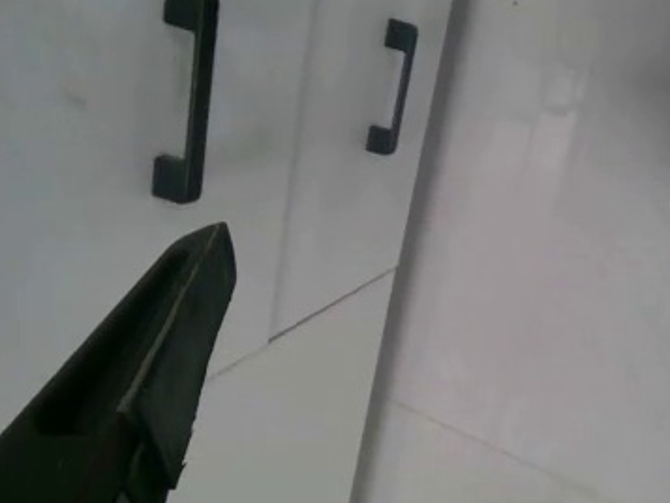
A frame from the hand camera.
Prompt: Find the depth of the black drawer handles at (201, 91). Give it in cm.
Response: around 31.1 cm

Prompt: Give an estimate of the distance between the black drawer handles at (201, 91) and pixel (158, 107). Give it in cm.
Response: around 2.2 cm

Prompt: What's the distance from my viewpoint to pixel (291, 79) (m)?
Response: around 0.379 m

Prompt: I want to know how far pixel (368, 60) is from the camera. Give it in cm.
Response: around 44.6 cm

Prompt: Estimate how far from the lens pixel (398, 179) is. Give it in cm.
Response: around 54.2 cm

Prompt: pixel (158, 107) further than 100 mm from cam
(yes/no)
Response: yes

